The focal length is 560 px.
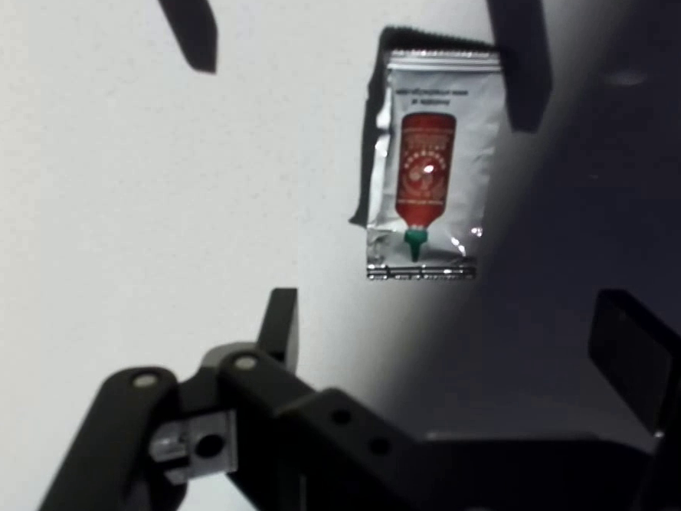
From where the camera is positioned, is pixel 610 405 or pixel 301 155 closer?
pixel 301 155

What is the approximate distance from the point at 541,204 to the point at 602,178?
0.064 ft

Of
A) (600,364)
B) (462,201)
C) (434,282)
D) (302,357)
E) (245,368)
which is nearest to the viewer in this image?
(245,368)

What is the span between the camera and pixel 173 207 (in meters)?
0.20

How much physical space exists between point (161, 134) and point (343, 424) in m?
0.13

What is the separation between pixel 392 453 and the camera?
0.08 meters

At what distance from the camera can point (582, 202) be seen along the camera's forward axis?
0.18 metres

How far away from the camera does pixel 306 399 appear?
0.323ft

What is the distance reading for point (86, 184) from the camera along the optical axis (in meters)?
0.20

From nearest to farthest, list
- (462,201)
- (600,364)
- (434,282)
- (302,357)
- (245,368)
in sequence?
(245,368), (600,364), (462,201), (434,282), (302,357)

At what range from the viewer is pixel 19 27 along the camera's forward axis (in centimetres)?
17.1

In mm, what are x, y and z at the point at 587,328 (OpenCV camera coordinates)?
(91, 27, 207)

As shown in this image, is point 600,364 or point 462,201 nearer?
point 600,364

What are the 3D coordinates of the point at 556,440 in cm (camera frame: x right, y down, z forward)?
(3.7, 3.2, 9.7)

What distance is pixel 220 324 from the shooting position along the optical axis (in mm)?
225

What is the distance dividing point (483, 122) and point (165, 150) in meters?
0.10

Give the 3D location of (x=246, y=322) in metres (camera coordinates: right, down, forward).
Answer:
(-0.038, 0.027, 0.224)

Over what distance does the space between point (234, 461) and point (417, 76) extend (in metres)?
0.11

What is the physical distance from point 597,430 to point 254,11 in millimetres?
207

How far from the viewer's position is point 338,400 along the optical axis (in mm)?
97

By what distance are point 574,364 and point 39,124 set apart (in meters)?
0.21

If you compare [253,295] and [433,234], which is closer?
[433,234]

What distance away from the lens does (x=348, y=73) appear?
0.551 feet
